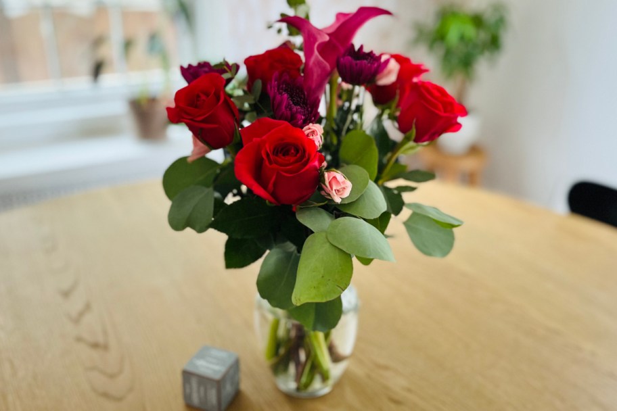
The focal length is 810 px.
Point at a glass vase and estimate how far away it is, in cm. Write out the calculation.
Pixel: (306, 348)
Opposite edges: (262, 349), (354, 344)
Apparent span = √((354 - 262)² + (349 - 344)²) = 92 px
True span ≈ 10.7 cm
Distance = focal length × true span / apparent span = 810 × 10.7 / 92 = 94.2 cm
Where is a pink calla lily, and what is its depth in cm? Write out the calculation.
Pixel: (329, 43)
Opposite edges: (304, 89), (362, 7)
Apparent span = √((362 - 304)² + (89 - 7)²) = 100 px
True span ≈ 10.2 cm
Distance = focal length × true span / apparent span = 810 × 10.2 / 100 = 82.6 cm
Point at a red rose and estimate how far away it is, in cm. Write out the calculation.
Pixel: (278, 162)
Opposite edges: (243, 128), (311, 195)
Apparent span = √((311 - 243)² + (195 - 128)²) = 95 px
True span ≈ 8.7 cm
Distance = focal length × true span / apparent span = 810 × 8.7 / 95 = 74.2 cm
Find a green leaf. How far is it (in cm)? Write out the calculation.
Pixel: (321, 271)
Opposite edges: (311, 302), (333, 223)
Apparent span = √((333 - 311)² + (302 - 223)²) = 82 px
True span ≈ 7.6 cm
Distance = focal length × true span / apparent span = 810 × 7.6 / 82 = 75.1 cm
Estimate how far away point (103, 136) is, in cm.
232.9
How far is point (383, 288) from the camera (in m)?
1.176
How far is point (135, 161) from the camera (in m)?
2.153
